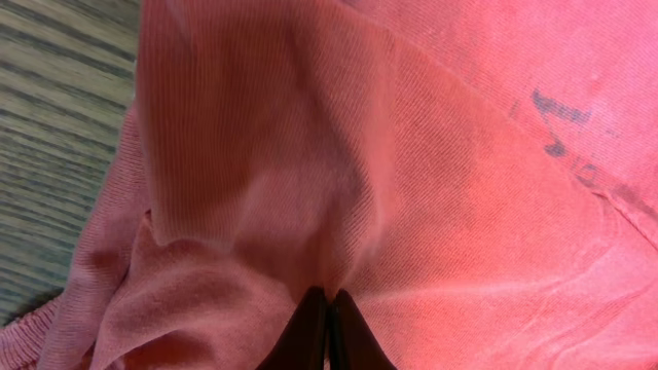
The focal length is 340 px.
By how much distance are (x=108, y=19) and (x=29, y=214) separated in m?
0.064

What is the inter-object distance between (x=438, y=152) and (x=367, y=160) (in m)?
0.024

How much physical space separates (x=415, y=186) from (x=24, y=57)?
11.6cm

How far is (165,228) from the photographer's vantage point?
3.85 inches

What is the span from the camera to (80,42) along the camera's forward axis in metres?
0.090

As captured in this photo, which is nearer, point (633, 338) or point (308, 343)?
point (308, 343)

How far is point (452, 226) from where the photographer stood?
0.361 ft

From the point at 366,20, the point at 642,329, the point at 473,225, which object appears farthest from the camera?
the point at 642,329

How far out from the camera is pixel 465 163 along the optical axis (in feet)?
0.344

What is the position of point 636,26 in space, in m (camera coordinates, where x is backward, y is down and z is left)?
(-0.102, -0.049, -0.094)

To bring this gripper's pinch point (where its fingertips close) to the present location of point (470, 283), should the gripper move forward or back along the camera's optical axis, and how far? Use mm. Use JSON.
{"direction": "forward", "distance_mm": 20}

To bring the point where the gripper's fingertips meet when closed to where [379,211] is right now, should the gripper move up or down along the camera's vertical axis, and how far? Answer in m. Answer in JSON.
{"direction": "up", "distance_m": 0.026}

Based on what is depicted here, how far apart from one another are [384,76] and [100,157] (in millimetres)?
87

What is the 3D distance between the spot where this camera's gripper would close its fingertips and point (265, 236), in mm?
28

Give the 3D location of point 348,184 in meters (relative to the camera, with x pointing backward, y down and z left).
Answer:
(-0.096, 0.000, -0.005)

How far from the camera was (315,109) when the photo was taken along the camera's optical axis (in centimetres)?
9.3

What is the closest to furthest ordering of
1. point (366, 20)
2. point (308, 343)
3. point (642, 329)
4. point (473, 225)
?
point (308, 343) < point (366, 20) < point (473, 225) < point (642, 329)

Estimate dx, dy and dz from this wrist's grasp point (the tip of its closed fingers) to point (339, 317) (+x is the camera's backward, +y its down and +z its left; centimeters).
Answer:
(2.2, -0.5, -0.3)

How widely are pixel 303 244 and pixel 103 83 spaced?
74 mm

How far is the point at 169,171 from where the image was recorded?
0.095 meters

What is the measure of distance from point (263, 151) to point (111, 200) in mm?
48

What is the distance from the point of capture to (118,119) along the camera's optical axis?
0.096 metres

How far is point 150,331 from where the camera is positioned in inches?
4.20

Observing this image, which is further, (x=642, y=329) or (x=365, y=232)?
(x=642, y=329)

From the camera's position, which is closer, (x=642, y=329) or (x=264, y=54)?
(x=264, y=54)

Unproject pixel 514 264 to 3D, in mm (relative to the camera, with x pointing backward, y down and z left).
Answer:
(-116, 28, -64)

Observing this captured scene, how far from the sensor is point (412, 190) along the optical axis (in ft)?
0.347
